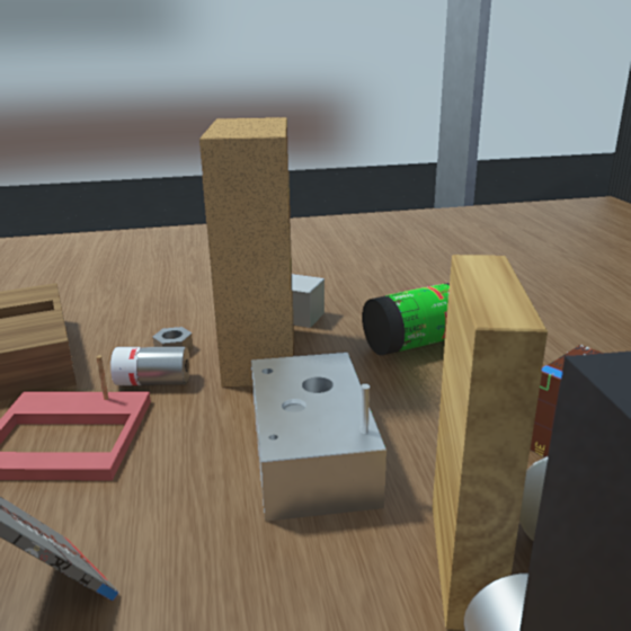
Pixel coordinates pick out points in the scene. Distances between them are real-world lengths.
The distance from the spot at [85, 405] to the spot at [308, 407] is 0.195 m.
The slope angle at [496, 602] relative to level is 37°.
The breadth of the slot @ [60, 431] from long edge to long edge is 0.050 m.
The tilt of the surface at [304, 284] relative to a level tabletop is 0°.
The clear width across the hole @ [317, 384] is 0.023 m.
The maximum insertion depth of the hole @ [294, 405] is 0.004 m.
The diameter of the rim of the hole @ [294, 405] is 0.017 m.
